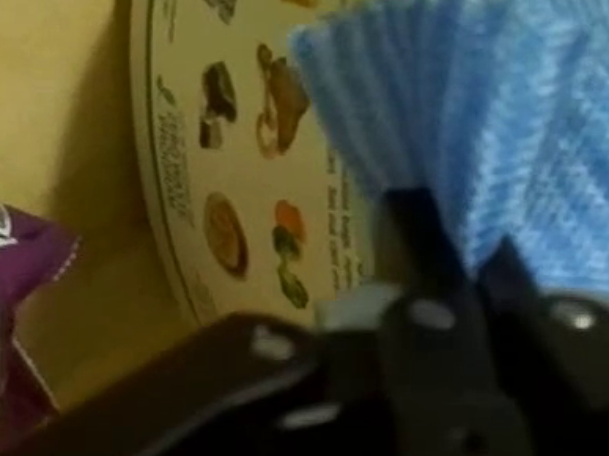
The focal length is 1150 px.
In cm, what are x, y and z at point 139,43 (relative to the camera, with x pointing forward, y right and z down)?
(37.9, -5.5, -6.2)

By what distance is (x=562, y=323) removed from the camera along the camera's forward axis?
129mm

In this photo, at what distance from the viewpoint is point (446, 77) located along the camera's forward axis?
14.9 cm

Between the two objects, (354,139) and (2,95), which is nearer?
(354,139)

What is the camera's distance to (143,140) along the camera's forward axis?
1.274 feet

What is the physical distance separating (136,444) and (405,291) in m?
0.046

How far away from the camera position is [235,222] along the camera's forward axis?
1.159 feet

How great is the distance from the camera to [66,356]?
416mm

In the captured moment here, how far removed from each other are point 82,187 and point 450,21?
0.269 m

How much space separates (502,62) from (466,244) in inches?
0.92

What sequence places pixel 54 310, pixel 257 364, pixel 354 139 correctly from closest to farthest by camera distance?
pixel 257 364, pixel 354 139, pixel 54 310

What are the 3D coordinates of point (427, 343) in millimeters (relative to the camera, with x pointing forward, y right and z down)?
(125, 13, 12)

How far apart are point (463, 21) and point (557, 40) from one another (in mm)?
12

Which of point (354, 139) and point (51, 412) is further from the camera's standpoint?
point (51, 412)

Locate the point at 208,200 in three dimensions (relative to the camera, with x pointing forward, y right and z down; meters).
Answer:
(0.364, -0.031, -0.009)

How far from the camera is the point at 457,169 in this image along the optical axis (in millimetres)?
147

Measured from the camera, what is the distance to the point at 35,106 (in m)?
0.379

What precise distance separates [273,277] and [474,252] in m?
0.202

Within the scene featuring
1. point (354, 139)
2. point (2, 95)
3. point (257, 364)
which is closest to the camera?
point (257, 364)

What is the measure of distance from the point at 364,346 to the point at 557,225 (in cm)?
4.3

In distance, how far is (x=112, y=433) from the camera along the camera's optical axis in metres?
0.106

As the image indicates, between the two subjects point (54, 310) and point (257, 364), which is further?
point (54, 310)

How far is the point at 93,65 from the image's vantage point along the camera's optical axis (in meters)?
0.389
